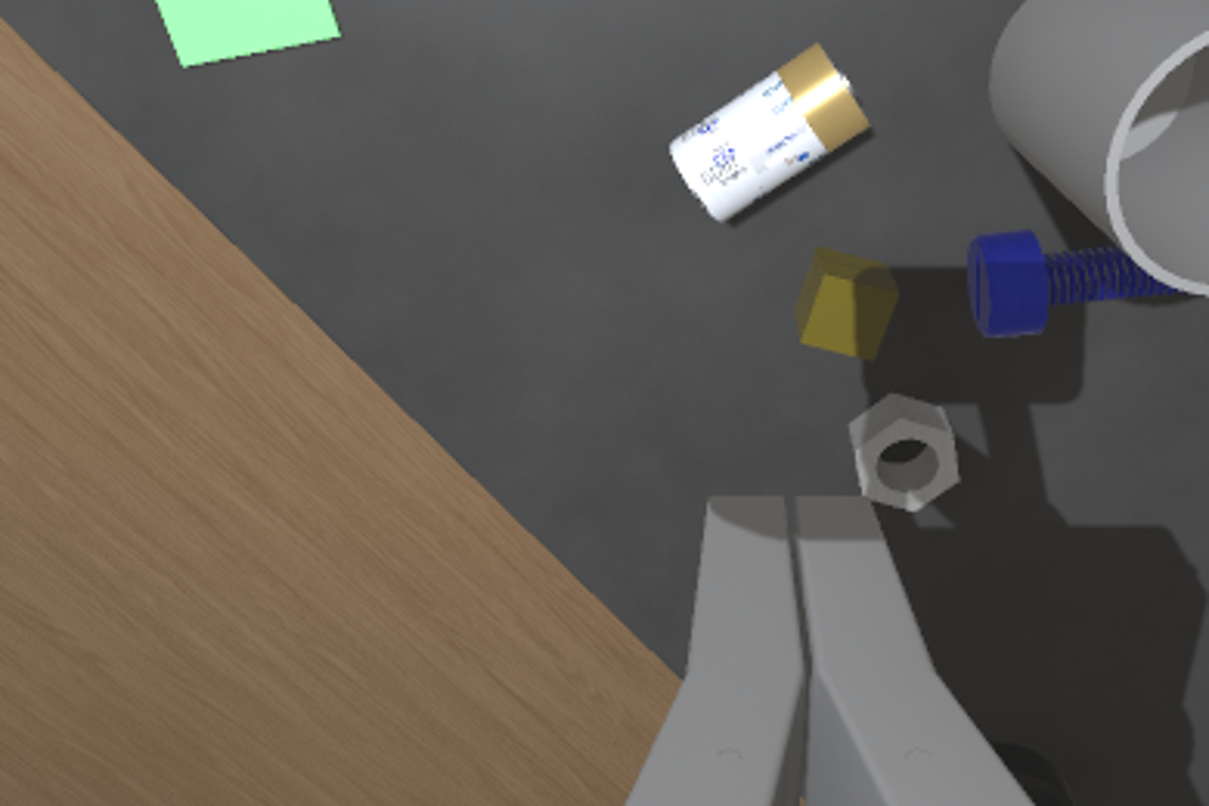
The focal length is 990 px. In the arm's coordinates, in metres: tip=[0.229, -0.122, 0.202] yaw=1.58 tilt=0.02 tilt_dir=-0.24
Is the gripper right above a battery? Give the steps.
Battery: at (770, 134)
Where the gripper would land: (740, 128)
Gap right in the picture ≈ 0.009 m
Gap up in the picture ≈ -0.002 m
Picture right, in the arm's axes = (cos(yaw), sin(yaw)) = (cos(1.58), sin(1.58)) = (-0.009, 1.000)
Picture up, in the arm's axes = (-sin(yaw), cos(yaw)) = (-1.000, -0.009)
Move = gap right × picture right + gap up × picture up = 0.009 × (-0.009, 1.000) + (-0.002) × (-1.000, -0.009) = (0.002, 0.009) m
Target = tip + move = (0.229, -0.122) + (0.002, 0.009) = (0.231, -0.113) m
Distance to move = √(0.002² + 0.009²) = 0.009 m
Lined up (within 0.02 m)? 0.009 < 0.02, so yes
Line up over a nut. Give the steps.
Nut: at (912, 472)
Where the gripper would land: (740, 128)
Gap right in the picture ≈ 0.072 m
Gap up in the picture ≈ -0.149 m
Picture right, in the arm's axes = (cos(yaw), sin(yaw)) = (cos(1.58), sin(1.58)) = (-0.009, 1.000)
Picture up, in the arm's axes = (-sin(yaw), cos(yaw)) = (-1.000, -0.009)
Move = gap right × picture right + gap up × picture up = 0.072 × (-0.009, 1.000) + (-0.149) × (-1.000, -0.009) = (0.148, 0.073) m
Target = tip + move = (0.229, -0.122) + (0.148, 0.073) = (0.377, -0.049) m
Distance to move = √(0.148² + 0.073²) = 0.165 m
Lined up already (within 0.02 m)? 0.165 ≥ 0.02, so no
